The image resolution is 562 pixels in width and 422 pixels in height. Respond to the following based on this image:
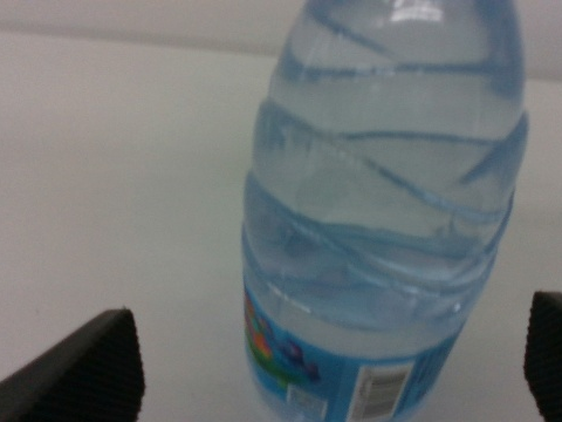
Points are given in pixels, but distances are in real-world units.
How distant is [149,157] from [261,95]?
3.38 inches

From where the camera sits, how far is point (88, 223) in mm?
245

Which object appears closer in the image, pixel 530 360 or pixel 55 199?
pixel 530 360

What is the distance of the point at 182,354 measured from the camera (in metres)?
0.203

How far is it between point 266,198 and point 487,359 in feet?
0.406

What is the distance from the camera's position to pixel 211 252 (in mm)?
238

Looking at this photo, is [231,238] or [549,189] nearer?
[231,238]

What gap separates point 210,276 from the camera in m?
0.228

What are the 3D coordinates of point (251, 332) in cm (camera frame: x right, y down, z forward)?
(-0.8, 3.4, 15.0)

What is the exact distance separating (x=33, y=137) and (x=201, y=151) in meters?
0.086

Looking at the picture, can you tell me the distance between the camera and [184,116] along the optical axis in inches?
12.10

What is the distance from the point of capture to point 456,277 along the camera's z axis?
0.229 m

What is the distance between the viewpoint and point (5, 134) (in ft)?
0.938

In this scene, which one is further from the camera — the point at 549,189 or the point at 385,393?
the point at 549,189

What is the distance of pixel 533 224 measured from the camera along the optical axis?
258 mm

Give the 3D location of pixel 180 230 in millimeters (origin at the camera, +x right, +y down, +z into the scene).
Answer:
(-46, 9, 245)

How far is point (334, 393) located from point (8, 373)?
0.125 meters

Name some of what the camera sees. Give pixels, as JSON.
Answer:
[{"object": "bottle", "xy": [383, 235]}]
